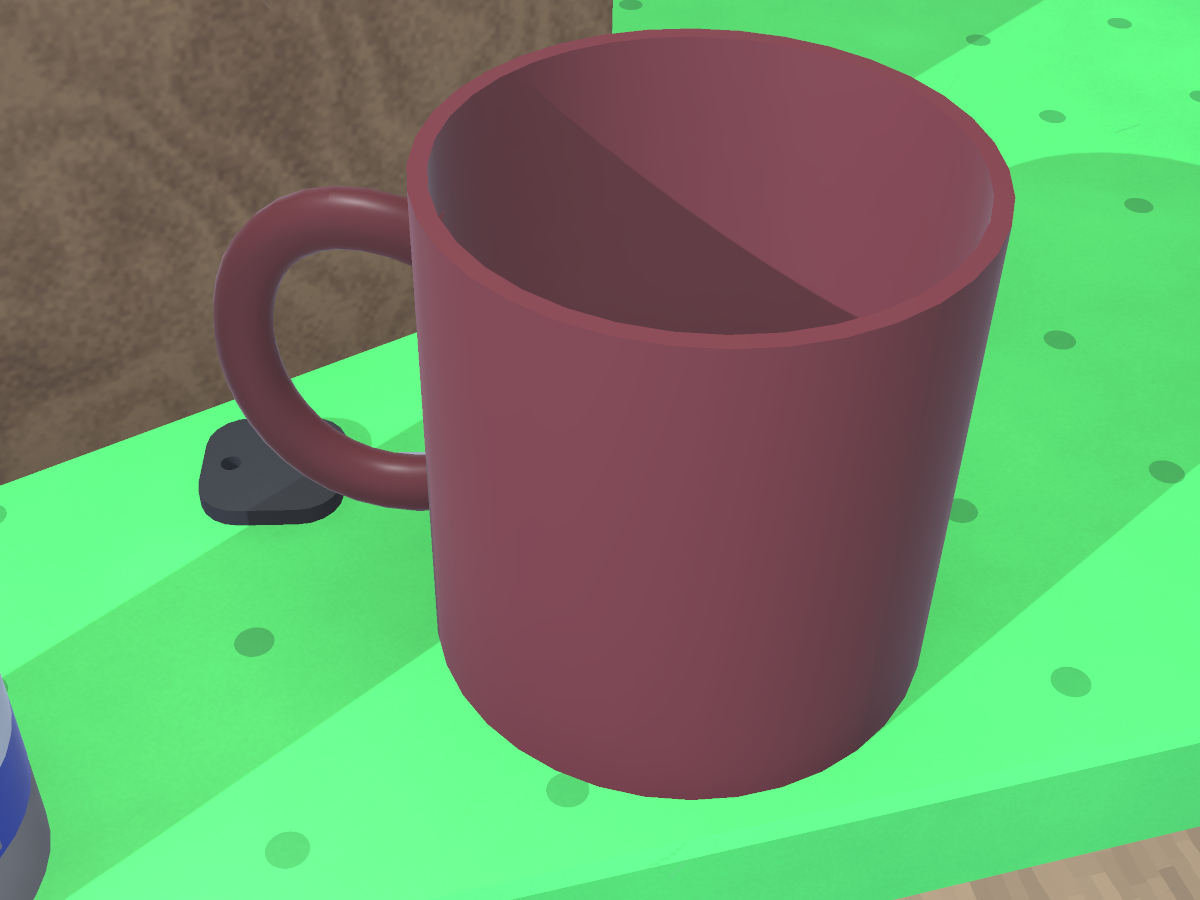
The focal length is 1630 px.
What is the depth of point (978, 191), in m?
0.244
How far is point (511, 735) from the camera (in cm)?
27.1
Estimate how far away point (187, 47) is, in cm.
28.9
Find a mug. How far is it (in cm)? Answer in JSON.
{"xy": [657, 470], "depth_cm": 21.9}
